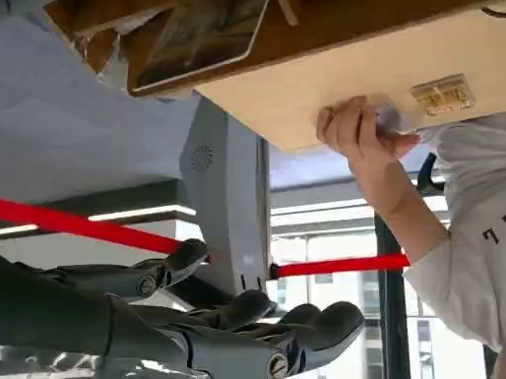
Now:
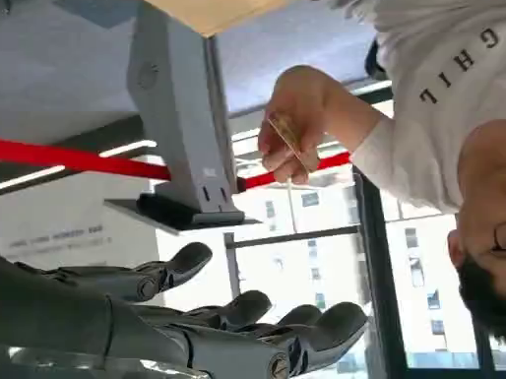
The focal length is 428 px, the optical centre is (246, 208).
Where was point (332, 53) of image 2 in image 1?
hidden
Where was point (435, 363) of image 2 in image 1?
out of view
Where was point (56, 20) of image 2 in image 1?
[118, 90]
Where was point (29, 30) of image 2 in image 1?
[91, 96]
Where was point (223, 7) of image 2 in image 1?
[311, 134]
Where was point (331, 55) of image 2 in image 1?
hidden
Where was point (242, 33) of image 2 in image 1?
hidden
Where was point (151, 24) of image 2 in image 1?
[212, 111]
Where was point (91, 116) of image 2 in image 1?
[128, 176]
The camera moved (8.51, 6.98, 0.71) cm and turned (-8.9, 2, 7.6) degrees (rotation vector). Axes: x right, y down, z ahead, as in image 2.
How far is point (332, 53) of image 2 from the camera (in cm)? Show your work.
Match in image 1: hidden, so can't triangulate
Depth by eye ≈ 285.5 cm
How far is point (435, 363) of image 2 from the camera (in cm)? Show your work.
Match in image 1: out of view, so can't triangulate
Depth by eye ≈ 355.5 cm
